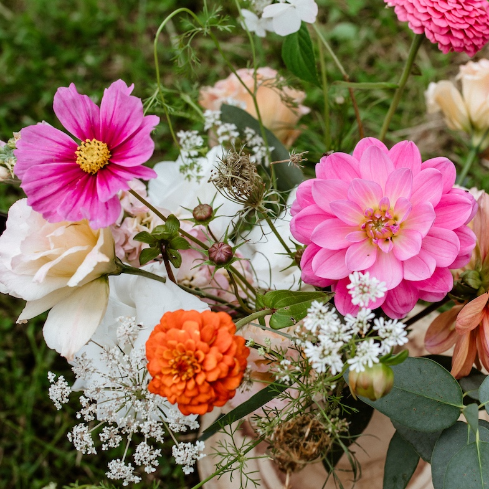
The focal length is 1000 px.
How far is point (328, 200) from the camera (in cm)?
55.5
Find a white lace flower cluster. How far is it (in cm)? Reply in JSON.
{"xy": [124, 407], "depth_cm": 60.1}
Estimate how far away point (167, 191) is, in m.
0.638
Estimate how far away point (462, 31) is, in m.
0.583
